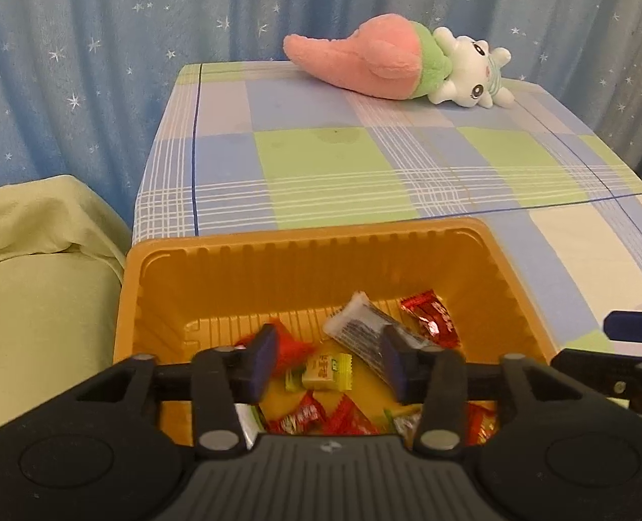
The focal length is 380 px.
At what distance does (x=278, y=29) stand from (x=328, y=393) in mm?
661

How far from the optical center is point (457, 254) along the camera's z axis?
29.1cm

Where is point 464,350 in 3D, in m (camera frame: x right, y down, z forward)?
(0.115, 0.074, 0.284)

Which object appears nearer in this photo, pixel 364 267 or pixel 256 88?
pixel 364 267

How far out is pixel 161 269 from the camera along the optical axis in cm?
24.3

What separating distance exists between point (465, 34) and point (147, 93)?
71.8 cm

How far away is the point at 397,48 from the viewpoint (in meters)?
0.450

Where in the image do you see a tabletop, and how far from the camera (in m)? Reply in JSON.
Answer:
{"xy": [340, 173], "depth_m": 0.411}

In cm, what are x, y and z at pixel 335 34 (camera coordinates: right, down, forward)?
(2.8, -47.4, 68.8)

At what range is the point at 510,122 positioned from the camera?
554 millimetres

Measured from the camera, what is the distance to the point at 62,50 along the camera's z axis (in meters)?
0.507

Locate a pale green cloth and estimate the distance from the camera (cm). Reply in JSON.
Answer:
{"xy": [11, 249], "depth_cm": 65.5}

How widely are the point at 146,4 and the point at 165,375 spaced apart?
0.708 metres

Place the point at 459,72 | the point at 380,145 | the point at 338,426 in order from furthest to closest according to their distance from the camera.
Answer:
the point at 459,72
the point at 380,145
the point at 338,426

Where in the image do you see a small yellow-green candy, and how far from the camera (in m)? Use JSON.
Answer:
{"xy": [322, 371], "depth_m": 0.250}

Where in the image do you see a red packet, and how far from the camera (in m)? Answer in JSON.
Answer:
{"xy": [291, 350], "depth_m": 0.243}

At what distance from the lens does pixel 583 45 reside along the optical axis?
75.1cm

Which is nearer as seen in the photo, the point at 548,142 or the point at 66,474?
the point at 66,474

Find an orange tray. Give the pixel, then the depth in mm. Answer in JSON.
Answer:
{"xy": [319, 244], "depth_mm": 261}

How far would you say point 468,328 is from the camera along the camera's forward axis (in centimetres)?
28.4

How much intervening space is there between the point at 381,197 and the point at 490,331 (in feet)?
0.620

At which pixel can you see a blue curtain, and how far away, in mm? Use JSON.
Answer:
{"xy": [87, 22], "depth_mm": 499}

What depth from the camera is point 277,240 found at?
10.01 inches
